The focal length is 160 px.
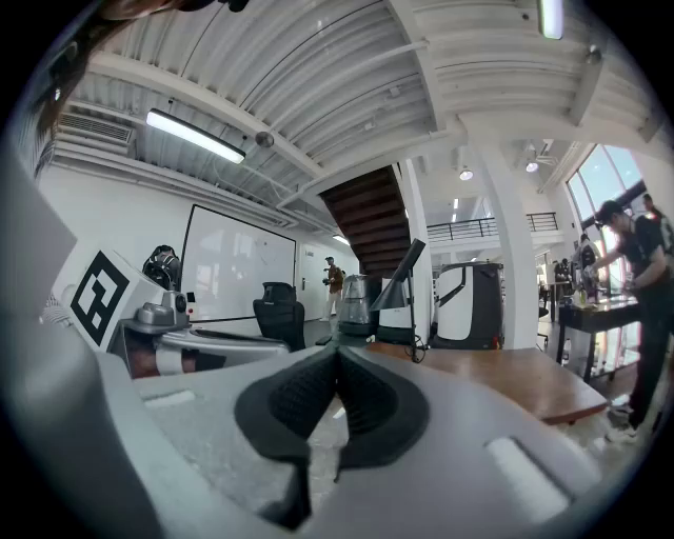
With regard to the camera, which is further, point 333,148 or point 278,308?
point 333,148

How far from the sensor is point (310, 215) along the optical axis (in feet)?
10.488

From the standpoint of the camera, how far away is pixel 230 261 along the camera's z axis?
4.273 ft

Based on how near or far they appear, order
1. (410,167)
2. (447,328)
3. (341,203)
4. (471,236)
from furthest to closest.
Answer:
(471,236) > (341,203) > (410,167) > (447,328)

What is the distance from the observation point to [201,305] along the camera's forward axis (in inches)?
42.11

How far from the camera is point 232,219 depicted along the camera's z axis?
1.301 meters

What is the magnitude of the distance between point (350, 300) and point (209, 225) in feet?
7.741

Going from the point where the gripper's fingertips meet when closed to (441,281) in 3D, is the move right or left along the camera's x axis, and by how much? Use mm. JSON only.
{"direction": "right", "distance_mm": 1179}

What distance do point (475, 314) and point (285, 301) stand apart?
177.7 centimetres

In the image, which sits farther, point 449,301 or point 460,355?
point 449,301

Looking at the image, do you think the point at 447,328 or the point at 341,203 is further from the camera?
the point at 341,203

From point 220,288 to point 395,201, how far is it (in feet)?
8.529

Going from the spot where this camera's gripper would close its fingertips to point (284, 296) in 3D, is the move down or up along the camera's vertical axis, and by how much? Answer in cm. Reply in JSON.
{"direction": "down", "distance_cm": 16.0}

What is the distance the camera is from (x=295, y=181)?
2.457 meters

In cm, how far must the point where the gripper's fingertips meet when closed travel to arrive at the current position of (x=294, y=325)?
115.9

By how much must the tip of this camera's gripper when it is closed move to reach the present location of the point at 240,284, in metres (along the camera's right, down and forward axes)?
(-0.927, 0.092, 1.264)

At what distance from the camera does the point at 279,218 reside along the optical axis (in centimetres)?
311.7

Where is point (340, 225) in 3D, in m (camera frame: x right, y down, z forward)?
(0.038, -0.822, 2.911)

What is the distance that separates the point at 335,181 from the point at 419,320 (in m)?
2.092

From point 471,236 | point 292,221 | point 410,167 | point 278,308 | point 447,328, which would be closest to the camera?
point 278,308

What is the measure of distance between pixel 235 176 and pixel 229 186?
0.383m

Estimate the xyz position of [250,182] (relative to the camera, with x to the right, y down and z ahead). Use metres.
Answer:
(-1.551, -1.527, 2.369)

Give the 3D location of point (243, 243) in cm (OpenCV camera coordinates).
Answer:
(-92.1, -25.2, 139.8)

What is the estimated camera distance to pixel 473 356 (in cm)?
63.3

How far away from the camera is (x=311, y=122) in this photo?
1397mm

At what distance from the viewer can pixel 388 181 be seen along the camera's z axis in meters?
2.148

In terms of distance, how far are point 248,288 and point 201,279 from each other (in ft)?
1.437
